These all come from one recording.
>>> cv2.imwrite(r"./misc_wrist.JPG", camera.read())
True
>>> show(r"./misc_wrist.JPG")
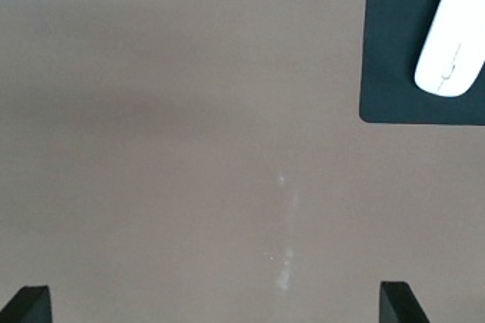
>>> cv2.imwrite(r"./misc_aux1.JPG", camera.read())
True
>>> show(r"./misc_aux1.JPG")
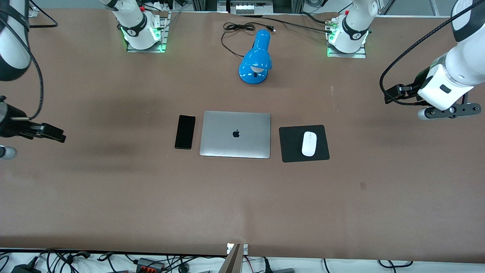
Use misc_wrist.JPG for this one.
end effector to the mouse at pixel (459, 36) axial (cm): 34.8
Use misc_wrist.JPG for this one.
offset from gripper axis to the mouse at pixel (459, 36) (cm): right 19.8 and up 7.6
